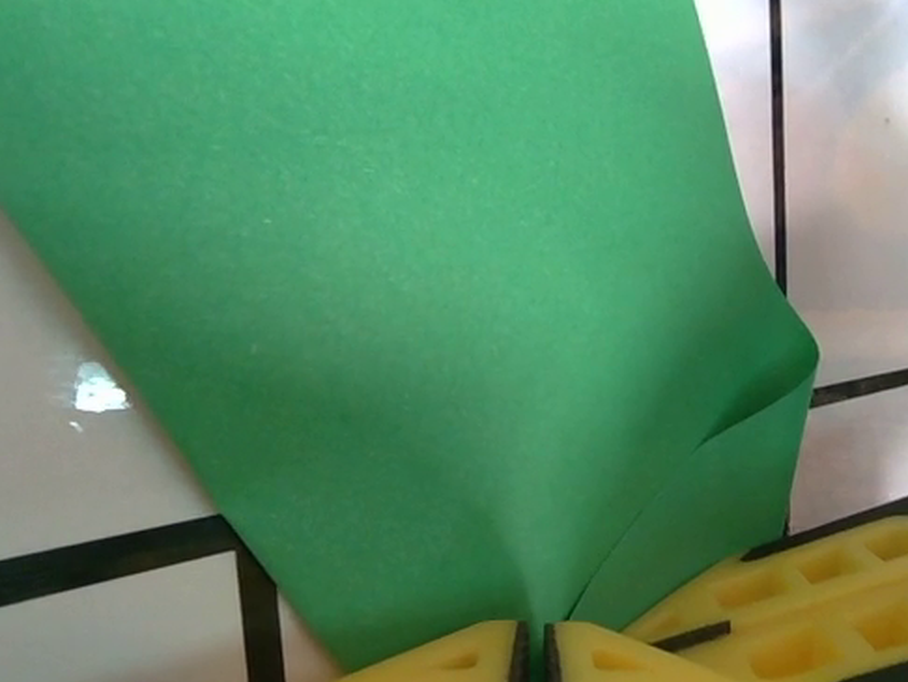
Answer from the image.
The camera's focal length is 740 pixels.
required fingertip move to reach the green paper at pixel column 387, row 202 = Left: 17 millimetres, then up: 54 millimetres, then forward: 14 millimetres.
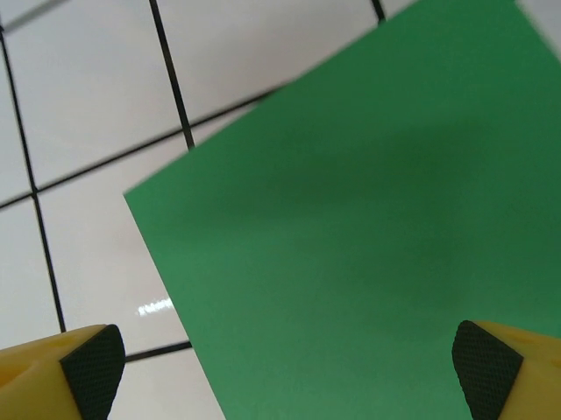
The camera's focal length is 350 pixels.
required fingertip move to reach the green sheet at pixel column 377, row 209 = Right: 38 millimetres, then up: 10 millimetres, then forward: 61 millimetres.
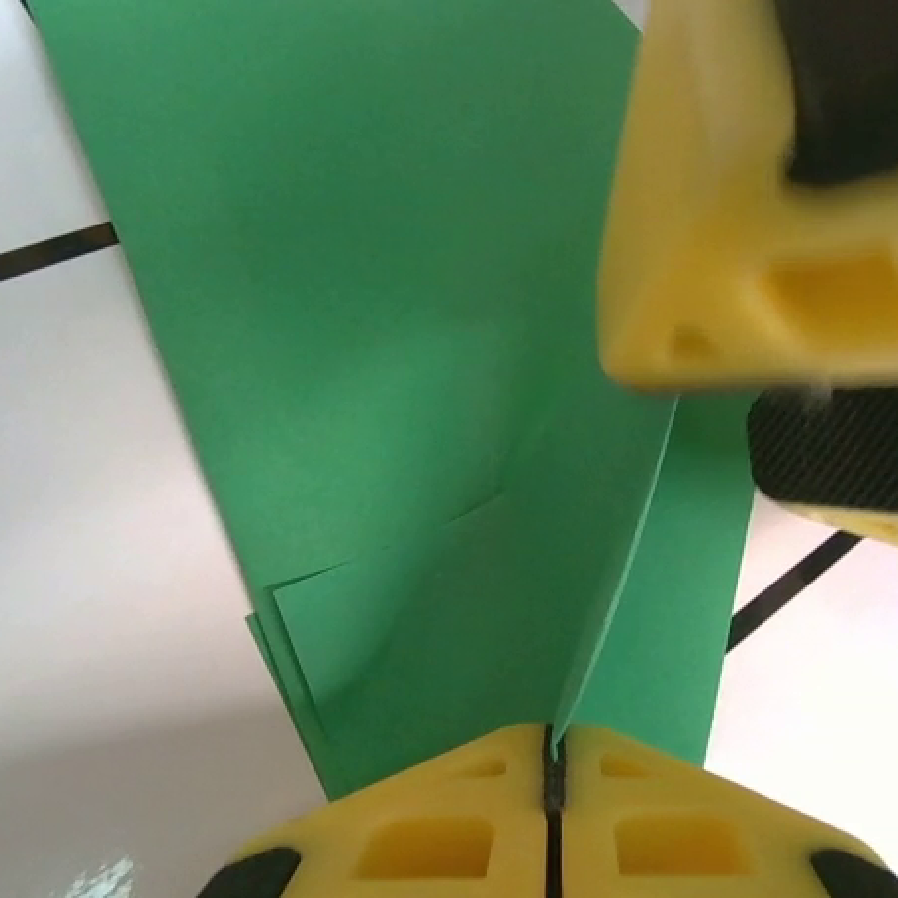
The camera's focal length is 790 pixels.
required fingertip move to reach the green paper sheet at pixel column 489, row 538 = Left: 9 millimetres, then up: 15 millimetres, then forward: 28 millimetres.
